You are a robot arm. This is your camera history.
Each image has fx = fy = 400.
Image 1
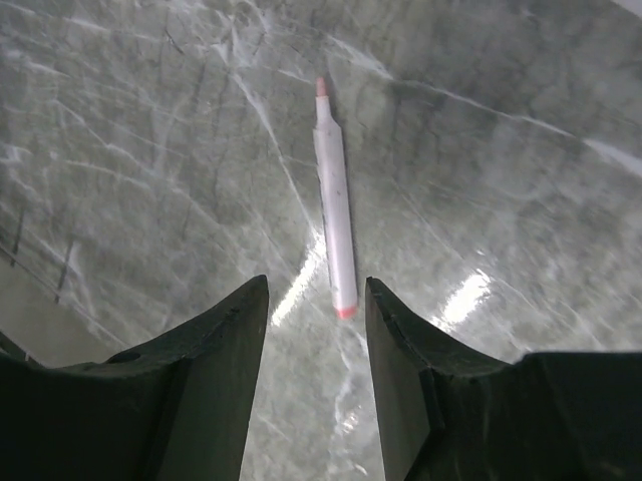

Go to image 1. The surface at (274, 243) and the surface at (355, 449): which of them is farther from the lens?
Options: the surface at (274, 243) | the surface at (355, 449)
the surface at (355, 449)

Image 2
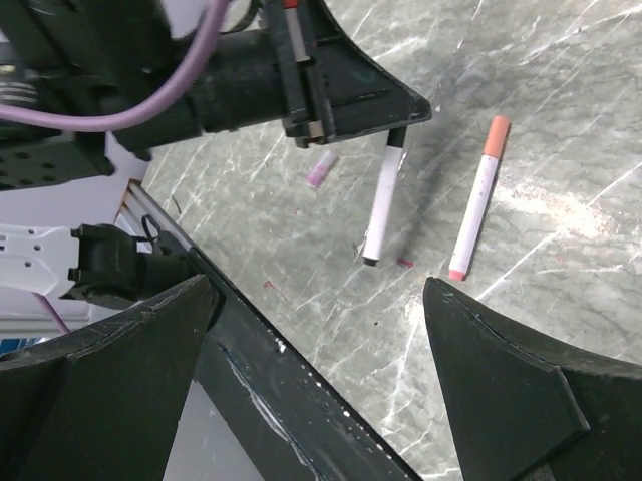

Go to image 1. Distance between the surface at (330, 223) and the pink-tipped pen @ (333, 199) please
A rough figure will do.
12 mm.

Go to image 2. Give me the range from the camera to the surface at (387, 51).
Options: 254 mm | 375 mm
375 mm

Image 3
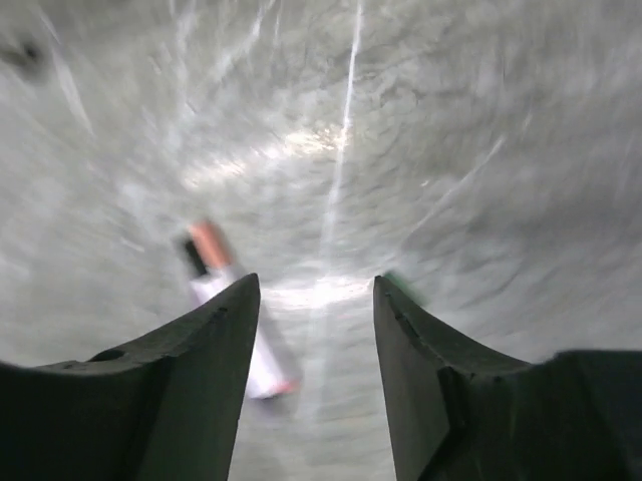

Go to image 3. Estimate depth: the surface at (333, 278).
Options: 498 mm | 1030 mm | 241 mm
241 mm

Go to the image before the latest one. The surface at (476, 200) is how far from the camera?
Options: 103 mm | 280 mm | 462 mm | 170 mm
280 mm

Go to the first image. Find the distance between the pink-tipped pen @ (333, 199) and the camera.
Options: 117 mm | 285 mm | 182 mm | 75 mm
182 mm

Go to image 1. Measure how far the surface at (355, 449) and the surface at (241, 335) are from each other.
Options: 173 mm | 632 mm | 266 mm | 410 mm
173 mm

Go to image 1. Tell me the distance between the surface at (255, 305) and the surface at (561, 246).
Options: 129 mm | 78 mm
129 mm

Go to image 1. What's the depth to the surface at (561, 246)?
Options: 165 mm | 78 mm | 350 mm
165 mm

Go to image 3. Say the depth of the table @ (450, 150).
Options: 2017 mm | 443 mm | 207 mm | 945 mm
207 mm

